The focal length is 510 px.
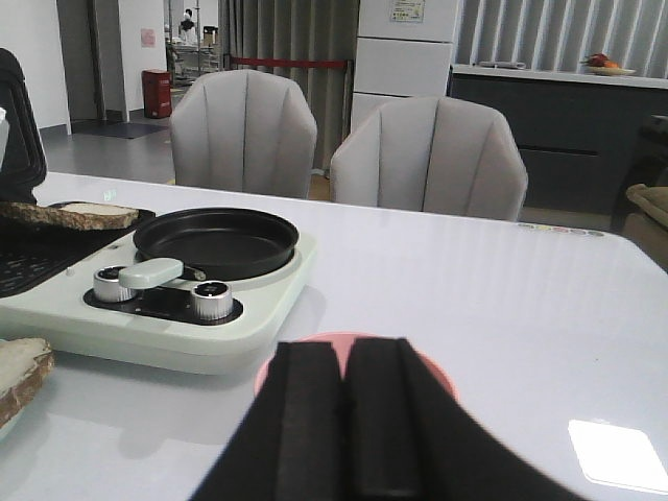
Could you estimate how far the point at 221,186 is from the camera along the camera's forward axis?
181.8 cm

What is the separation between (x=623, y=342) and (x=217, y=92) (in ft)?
5.043

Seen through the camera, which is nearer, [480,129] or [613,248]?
[613,248]

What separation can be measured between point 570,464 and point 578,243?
511 mm

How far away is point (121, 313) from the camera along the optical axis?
40.3 cm

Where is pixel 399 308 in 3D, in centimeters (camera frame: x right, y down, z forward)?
(7.5, 7.7, 56.9)

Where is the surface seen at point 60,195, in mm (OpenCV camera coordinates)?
(-453, -71, 866)

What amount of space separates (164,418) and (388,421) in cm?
34.1

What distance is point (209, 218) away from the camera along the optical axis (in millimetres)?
592

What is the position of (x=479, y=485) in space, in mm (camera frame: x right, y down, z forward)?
(19, 32, 66)

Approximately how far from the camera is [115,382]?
0.418 meters

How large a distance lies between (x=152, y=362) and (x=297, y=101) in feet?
4.796

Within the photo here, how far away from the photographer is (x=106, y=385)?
0.413 metres

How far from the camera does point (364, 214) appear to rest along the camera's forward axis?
2.875 feet

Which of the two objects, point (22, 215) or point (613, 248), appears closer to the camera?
point (22, 215)

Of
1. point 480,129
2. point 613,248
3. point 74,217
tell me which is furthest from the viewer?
point 480,129

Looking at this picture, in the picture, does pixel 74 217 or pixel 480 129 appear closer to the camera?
pixel 74 217

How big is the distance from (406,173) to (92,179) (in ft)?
2.455

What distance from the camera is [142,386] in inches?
16.36

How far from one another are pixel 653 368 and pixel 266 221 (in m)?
0.416

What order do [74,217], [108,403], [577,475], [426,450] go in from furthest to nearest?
[74,217] > [108,403] > [577,475] > [426,450]

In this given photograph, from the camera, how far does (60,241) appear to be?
1.750 ft

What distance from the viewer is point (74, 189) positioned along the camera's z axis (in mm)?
902
